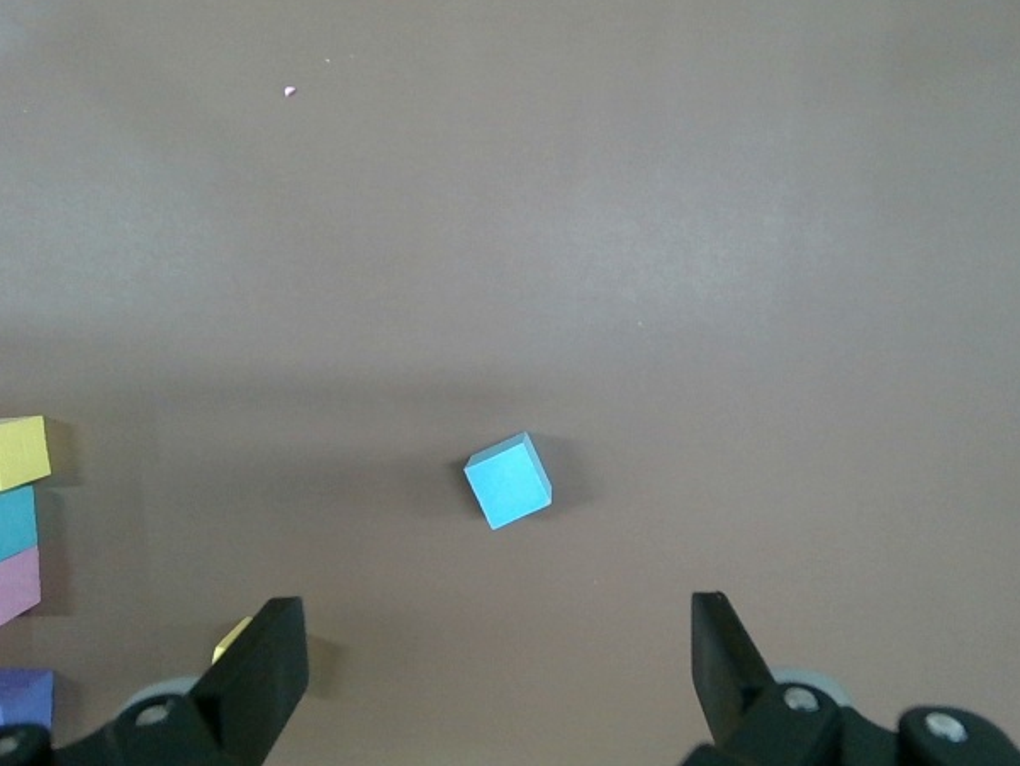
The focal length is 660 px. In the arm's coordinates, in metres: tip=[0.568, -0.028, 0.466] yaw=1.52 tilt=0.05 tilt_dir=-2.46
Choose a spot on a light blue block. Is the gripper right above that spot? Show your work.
Light blue block: pixel (508, 476)
Where the gripper would land: (546, 386)
Error right in the picture ≈ -0.033 m
Error up in the picture ≈ -0.074 m
Picture right, in the arm's axes = (cos(yaw), sin(yaw)) = (cos(1.52), sin(1.52)) = (0.051, 0.999)
Picture up, in the arm's axes = (-sin(yaw), cos(yaw)) = (-0.999, 0.051)
Move = error right * picture right + error up * picture up = -0.033 * (0.051, 0.999) + (-0.074) * (-0.999, 0.051) = (0.072, -0.037) m
Target = tip + move = (0.568, -0.028) + (0.072, -0.037) = (0.640, -0.065) m
Distance to move = sqrt(0.072^2 + (-0.037)^2) = 0.081 m
Lined up (within 0.02 m)? 0.081 >= 0.02, so no
